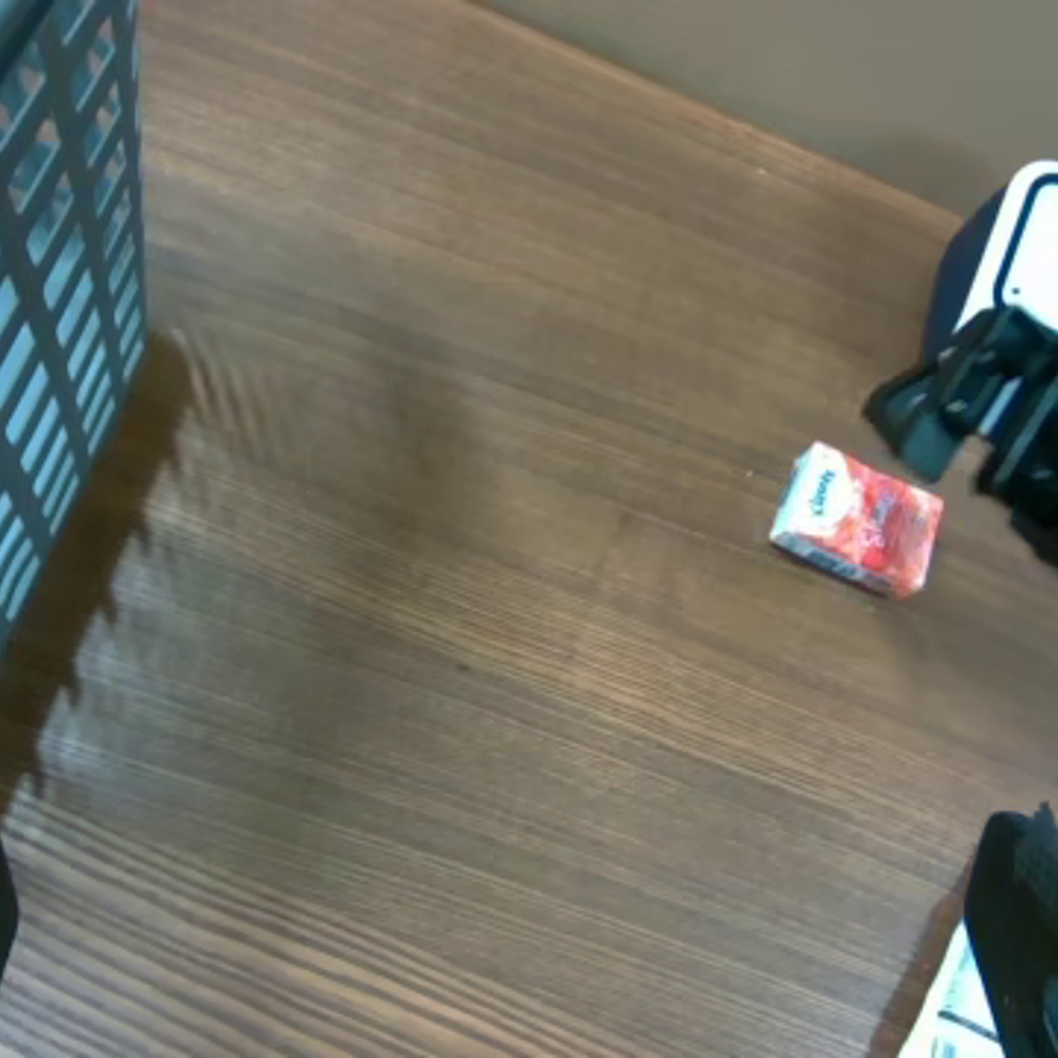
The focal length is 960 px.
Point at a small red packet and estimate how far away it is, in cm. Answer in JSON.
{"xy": [856, 524], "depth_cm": 46.6}
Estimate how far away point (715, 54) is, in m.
0.565
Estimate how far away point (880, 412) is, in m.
0.405
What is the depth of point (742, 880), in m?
0.424
